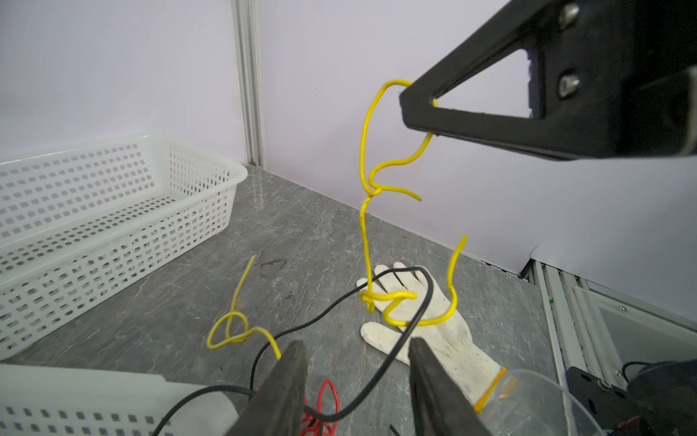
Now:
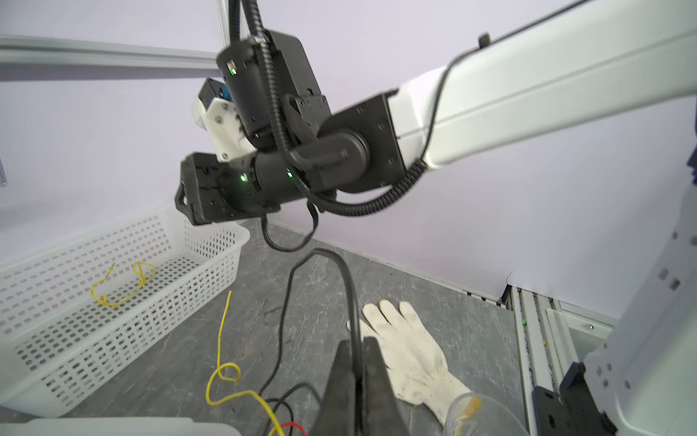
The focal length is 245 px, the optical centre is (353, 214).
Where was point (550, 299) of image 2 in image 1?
[577, 277]
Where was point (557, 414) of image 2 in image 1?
[598, 399]
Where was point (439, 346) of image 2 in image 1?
[461, 316]
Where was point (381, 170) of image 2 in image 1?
moved
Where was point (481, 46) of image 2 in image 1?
moved
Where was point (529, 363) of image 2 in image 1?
[558, 342]
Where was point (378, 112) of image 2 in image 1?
moved
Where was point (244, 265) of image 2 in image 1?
[238, 213]
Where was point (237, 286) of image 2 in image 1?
[229, 233]
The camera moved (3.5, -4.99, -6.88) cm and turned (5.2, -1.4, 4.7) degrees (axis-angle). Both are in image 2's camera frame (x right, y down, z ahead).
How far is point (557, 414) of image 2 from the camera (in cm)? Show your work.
Same point in image 1: (598, 399)
Lens distortion: small, but non-square pixels can throw off triangulation
Estimated depth ≈ 33.3 cm
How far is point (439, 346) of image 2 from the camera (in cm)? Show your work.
Same point in image 1: (461, 316)
Lens distortion: small, but non-square pixels can throw off triangulation
Estimated depth ≈ 40.7 cm
